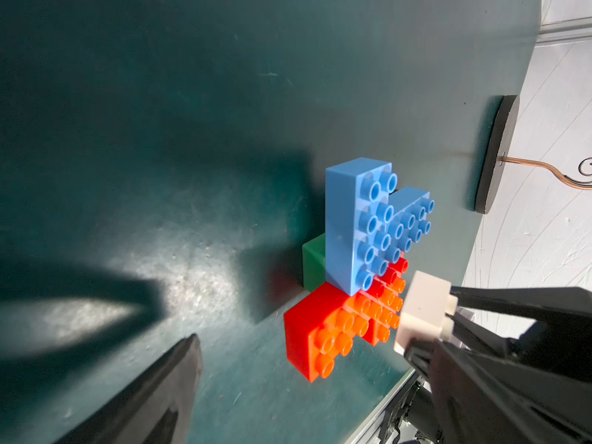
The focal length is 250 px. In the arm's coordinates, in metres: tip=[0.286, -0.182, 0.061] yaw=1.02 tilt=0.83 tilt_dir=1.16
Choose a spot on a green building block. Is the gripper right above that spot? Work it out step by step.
Green building block: pixel (313, 247)
Where the gripper would land: (244, 295)
Gap right in the picture ~ 0.043 m
Gap up in the picture ~ 0.011 m
Picture right, in the arm's axes = (cos(yaw), sin(yaw)) = (cos(1.02), sin(1.02)) = (0.523, 0.852)
Picture up, in the arm's axes = (-sin(yaw), cos(yaw)) = (-0.852, 0.523)
Move = gap right * picture right + gap up * picture up = 0.043 * (0.523, 0.852) + 0.011 * (-0.852, 0.523) = (0.013, 0.042) m
Target = tip + move = (0.286, -0.182) + (0.013, 0.042) = (0.299, -0.140) m
Length of the move = sqrt(0.013**2 + 0.042**2) = 0.044 m
Lined up (within 0.02 m)? 0.044 >= 0.02, so no
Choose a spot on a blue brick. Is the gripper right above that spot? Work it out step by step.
Blue brick: pixel (360, 184)
Where the gripper would land: (244, 295)
Gap right in the picture ~ 0.041 m
Gap up in the picture ~ 0.053 m
Picture right, in the arm's axes = (cos(yaw), sin(yaw)) = (cos(1.02), sin(1.02)) = (0.523, 0.852)
Picture up, in the arm's axes = (-sin(yaw), cos(yaw)) = (-0.852, 0.523)
Move = gap right * picture right + gap up * picture up = 0.041 * (0.523, 0.852) + 0.053 * (-0.852, 0.523) = (-0.024, 0.063) m
Target = tip + move = (0.286, -0.182) + (-0.024, 0.063) = (0.262, -0.119) m
Length of the move = sqrt((-0.024)**2 + 0.063**2) = 0.067 m
Lined up (within 0.02 m)? 0.067 >= 0.02, so no
